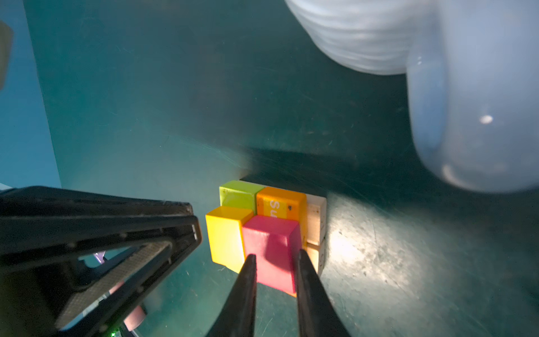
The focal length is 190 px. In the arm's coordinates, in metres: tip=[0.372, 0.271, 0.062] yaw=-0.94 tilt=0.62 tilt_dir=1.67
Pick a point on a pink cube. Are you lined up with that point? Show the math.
Pink cube: pixel (269, 241)
Where the gripper would land if lowered vertically: (273, 257)
Gap right in the picture ≈ -0.002 m
Gap up in the picture ≈ 0.009 m
Picture right, in the arm's axes = (cos(yaw), sin(yaw)) = (cos(-0.94), sin(-0.94)) = (0.590, -0.808)
Picture up, in the arm's axes = (-sin(yaw), cos(yaw)) = (0.808, 0.590)
Move = gap right · picture right + gap up · picture up = -0.002 · (0.590, -0.808) + 0.009 · (0.808, 0.590) = (0.006, 0.007) m
New position = tip + move = (0.372, 0.271) + (0.006, 0.007) = (0.378, 0.278) m
Distance to move = √(0.006² + 0.007²) = 0.009 m
Lined up (within 0.02 m)? 0.009 < 0.02, so yes
